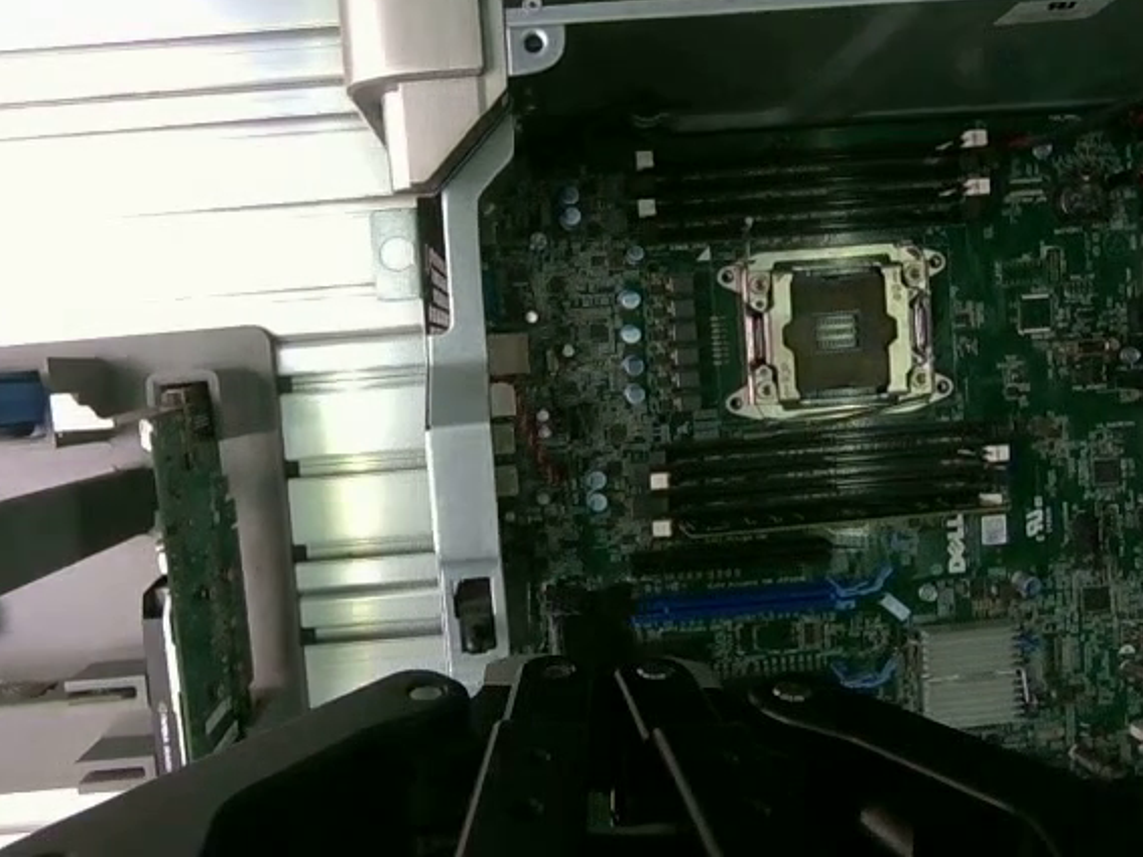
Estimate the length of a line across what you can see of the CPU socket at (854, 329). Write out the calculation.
True size: about 8.3 cm
Opposite edges: (744, 337), (929, 325)
Size in the image = sqrt((929 - 744)^2 + (337 - 325)^2) = 185 px
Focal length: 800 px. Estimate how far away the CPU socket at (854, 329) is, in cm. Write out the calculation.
Distance = focal length * true size / size in the image = 800 * 8.3 / 185 = 35.9 cm
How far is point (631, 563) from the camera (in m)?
0.351
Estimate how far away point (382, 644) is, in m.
0.373
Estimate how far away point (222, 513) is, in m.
0.334
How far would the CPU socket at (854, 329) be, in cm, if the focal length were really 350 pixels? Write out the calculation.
Distance = focal length * true size / size in the image = 350 * 8.3 / 185 = 15.7 cm
